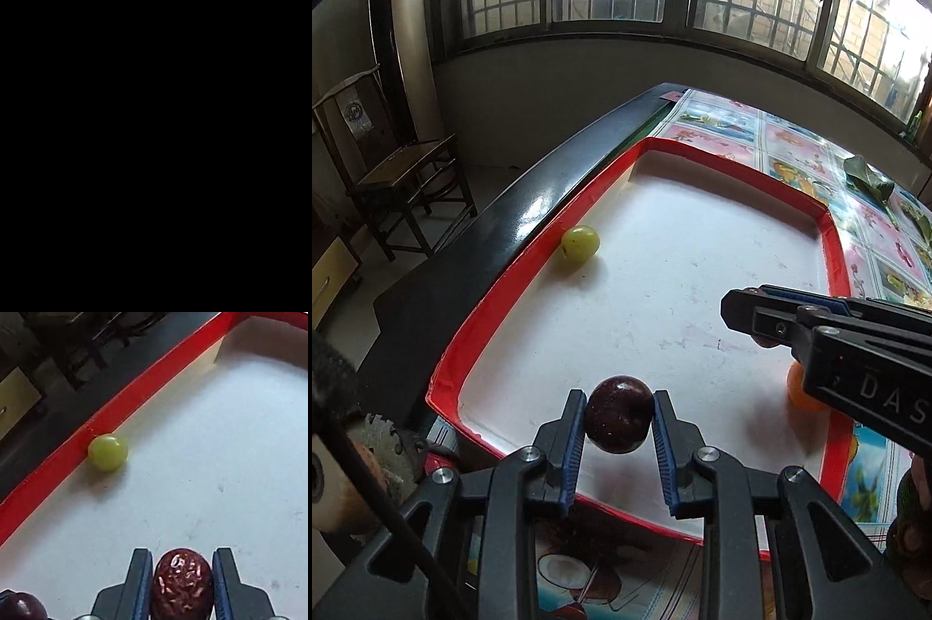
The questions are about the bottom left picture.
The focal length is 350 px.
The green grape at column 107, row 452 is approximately 2.7cm in width.
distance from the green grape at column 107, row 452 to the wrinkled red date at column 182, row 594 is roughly 13.1cm
